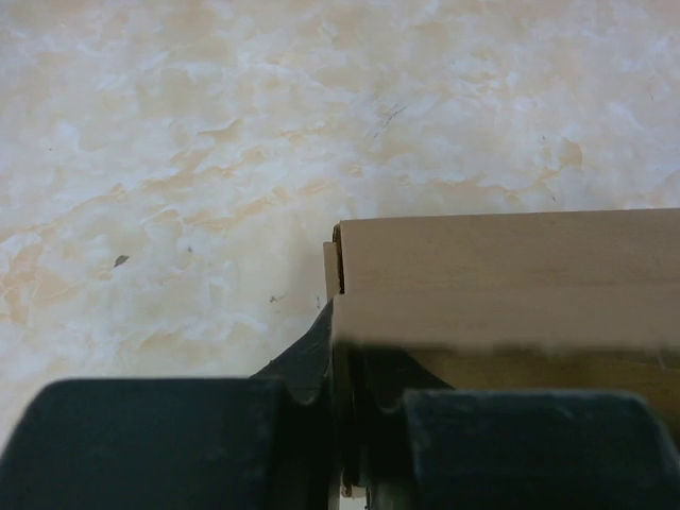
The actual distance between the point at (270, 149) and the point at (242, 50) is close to 8 centimetres.
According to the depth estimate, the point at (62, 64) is 27 centimetres from the camera.
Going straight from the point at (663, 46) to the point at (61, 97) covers 41 centimetres.
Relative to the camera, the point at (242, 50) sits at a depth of 28 centimetres.
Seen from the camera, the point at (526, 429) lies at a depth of 3 centimetres.
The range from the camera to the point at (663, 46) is 29 centimetres.
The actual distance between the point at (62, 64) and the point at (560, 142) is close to 33 centimetres.
